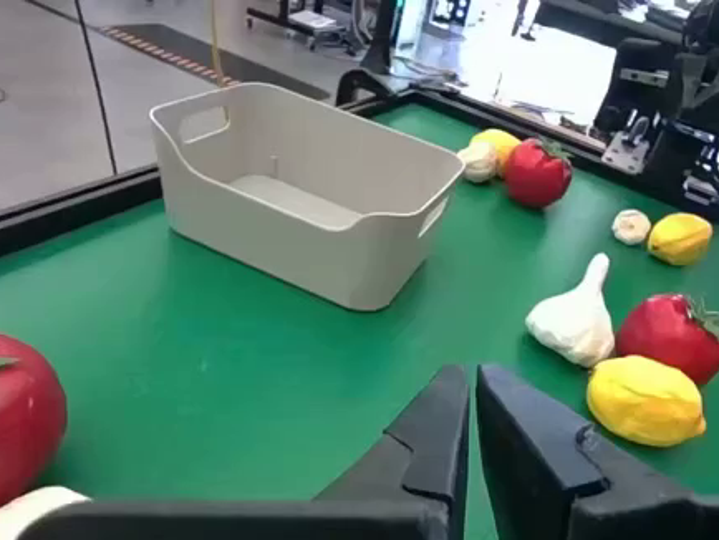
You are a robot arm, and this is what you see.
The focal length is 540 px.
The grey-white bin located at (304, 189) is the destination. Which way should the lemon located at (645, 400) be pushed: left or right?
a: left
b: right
a
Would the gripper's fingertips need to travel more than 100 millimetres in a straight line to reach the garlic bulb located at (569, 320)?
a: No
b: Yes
b
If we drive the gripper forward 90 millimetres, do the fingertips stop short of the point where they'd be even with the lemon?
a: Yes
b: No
a
